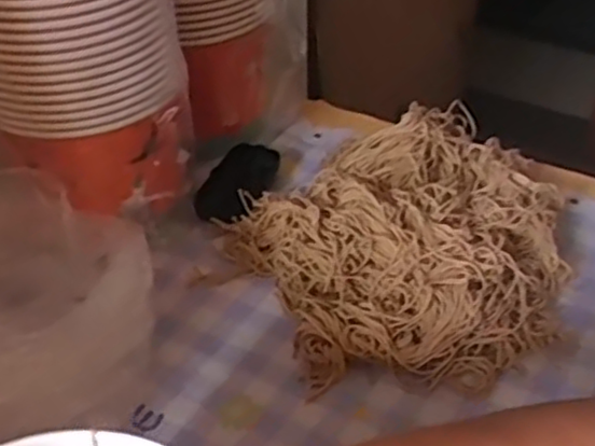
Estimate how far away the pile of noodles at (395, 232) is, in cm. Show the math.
Opposite edges: (294, 353), (559, 194)
Physical size ≈ 25.7 cm
Size in the image = sqrt((559 - 294)^2 + (353 - 194)^2) = 309 px
Focal length ≈ 730 px
Distance = focal length * physical size / size in the image = 730 * 25.7 / 309 = 60.7 cm
